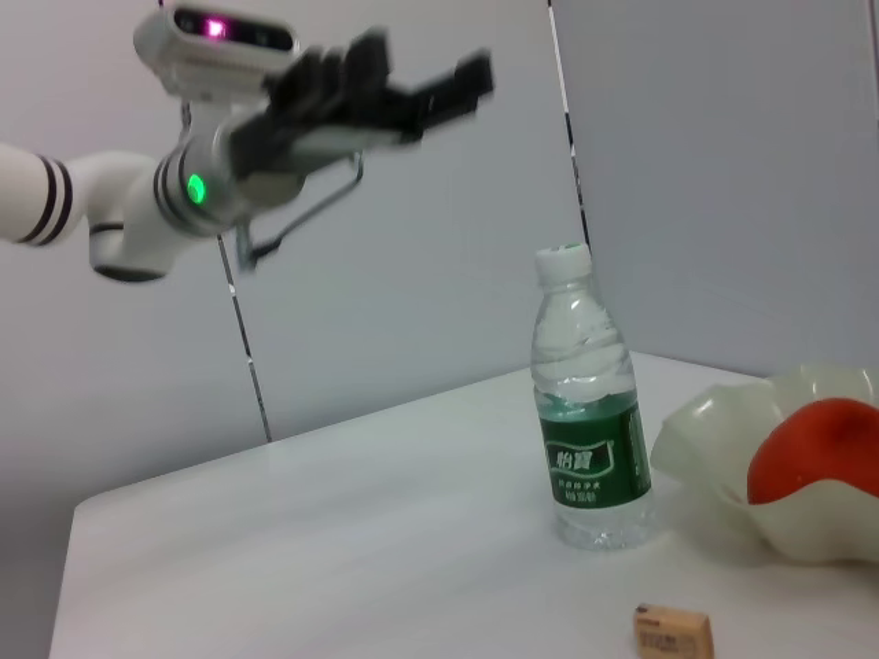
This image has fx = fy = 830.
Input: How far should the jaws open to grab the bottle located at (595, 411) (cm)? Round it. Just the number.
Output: 6
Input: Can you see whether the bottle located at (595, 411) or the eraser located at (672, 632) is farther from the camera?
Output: bottle
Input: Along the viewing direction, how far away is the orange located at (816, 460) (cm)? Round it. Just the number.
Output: 43
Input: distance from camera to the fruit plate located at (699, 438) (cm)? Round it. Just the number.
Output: 54
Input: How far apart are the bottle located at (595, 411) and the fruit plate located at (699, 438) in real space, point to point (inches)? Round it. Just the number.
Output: 4
